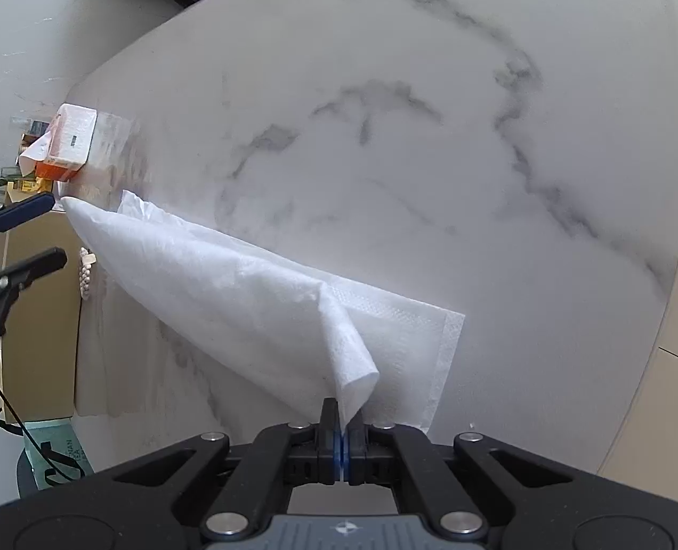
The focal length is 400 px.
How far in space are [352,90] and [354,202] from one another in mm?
62

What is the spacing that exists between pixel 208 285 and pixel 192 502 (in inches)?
4.71

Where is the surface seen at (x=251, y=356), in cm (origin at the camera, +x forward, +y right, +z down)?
(17.4, -4.0, 3.6)

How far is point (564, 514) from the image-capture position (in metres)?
0.049

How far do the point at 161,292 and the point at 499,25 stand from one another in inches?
8.03

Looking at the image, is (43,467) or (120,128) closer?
(120,128)

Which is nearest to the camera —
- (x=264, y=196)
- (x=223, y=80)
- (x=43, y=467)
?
(x=264, y=196)

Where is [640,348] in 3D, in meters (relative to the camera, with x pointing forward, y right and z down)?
(0.100, 0.098, 0.021)

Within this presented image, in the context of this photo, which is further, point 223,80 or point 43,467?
point 43,467

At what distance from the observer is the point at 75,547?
0.039m

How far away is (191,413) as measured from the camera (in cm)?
25.5

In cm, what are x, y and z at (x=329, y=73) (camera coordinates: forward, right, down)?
(20.0, -0.6, -11.2)

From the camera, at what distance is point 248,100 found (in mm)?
246

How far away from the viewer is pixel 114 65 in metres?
0.516

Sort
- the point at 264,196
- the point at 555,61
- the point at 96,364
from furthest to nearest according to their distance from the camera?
the point at 96,364, the point at 264,196, the point at 555,61

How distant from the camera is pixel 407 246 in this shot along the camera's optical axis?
0.161 m

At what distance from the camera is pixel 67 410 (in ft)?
1.514

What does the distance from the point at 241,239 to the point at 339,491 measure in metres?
0.150

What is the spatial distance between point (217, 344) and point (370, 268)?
0.263 feet

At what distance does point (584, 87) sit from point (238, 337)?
0.585 ft

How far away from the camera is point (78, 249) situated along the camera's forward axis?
43.0 cm

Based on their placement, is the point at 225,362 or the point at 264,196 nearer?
the point at 225,362

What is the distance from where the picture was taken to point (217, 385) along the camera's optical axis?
0.773ft
